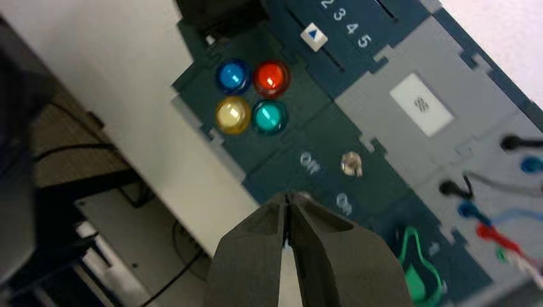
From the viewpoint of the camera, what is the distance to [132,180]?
0.602 meters

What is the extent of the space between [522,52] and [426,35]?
7.8cm

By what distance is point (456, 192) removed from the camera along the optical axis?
8.49 inches

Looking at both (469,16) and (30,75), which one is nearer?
(469,16)

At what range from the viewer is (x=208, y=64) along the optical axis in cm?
23.8

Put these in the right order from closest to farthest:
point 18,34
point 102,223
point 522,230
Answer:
point 522,230 < point 18,34 < point 102,223

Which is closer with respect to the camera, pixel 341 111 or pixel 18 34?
pixel 341 111

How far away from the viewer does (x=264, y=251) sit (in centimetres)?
7.6

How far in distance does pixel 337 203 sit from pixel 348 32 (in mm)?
142

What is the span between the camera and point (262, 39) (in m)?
0.229

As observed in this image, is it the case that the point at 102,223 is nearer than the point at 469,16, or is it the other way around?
the point at 469,16

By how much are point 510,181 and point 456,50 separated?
0.111m

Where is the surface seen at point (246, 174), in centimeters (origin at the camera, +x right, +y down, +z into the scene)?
(-2.0, 2.0, 24.2)

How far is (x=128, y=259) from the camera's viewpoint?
17.90 inches

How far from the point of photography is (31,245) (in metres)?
0.254

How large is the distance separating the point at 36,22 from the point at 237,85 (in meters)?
0.325

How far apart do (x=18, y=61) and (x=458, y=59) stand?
39.7cm

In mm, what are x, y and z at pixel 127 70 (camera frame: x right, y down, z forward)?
(-178, -102, 339)

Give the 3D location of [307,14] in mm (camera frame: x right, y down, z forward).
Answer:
(30, -113, 222)

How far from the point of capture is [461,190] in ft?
0.707

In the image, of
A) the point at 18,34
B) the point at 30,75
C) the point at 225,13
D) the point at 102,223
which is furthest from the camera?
the point at 102,223

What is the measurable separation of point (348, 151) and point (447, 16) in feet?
0.421

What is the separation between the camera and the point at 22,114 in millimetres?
253
